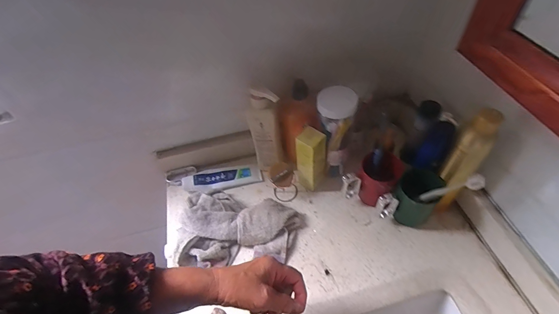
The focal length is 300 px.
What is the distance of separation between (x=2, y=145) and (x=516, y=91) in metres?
0.795

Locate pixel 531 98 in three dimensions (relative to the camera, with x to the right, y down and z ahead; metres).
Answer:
(0.234, -0.054, 0.278)

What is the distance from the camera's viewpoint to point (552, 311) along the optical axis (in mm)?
449

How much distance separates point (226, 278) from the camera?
0.366 meters

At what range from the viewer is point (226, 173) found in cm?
66.6

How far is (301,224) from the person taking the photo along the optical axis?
0.590 metres

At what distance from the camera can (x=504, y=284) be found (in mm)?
501

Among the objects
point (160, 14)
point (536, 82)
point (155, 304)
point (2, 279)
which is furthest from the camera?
point (160, 14)

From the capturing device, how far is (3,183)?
0.630 m

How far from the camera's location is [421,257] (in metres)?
0.538

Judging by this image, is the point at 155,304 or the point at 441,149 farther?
the point at 441,149

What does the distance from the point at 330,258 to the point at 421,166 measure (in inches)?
9.41

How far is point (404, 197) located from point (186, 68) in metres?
0.670

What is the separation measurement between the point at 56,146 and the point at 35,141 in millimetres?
40

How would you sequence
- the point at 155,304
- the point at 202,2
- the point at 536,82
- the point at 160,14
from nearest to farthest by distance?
the point at 536,82
the point at 155,304
the point at 160,14
the point at 202,2

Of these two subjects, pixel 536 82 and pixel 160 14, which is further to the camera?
pixel 160 14

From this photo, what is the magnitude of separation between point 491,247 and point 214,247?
1.631 ft

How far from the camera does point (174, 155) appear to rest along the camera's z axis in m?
0.654

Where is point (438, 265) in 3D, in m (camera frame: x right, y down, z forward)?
(0.280, 0.192, 0.527)

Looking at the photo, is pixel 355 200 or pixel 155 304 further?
pixel 355 200

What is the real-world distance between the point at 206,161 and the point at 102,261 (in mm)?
369

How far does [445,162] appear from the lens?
519mm

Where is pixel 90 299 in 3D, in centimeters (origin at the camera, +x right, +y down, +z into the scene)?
(-19.0, 14.4, 30.2)
